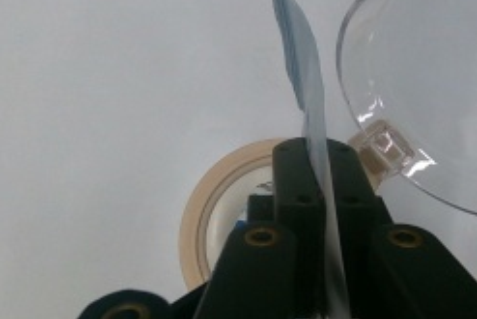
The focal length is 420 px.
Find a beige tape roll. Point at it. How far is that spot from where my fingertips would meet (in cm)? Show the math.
Where the fingertips would meet: at (319, 191), depth: about 11.2 cm
Beige tape roll: at (244, 167), depth: about 15.8 cm
Ahead = object depth - fingertip depth = 15.8 - 11.2 = 4.6 cm
Right of the fingertips: about -2.4 cm
Down from the fingertips: about -0.8 cm
Total distance = sqrt(ahead^2 + right^2 + down^2) = sqrt(4.6^2 + (-2.4)^2 + (-0.8)^2) = 5.2 cm
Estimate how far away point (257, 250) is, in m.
0.076
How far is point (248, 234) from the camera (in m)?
0.080
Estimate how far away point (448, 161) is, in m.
0.144
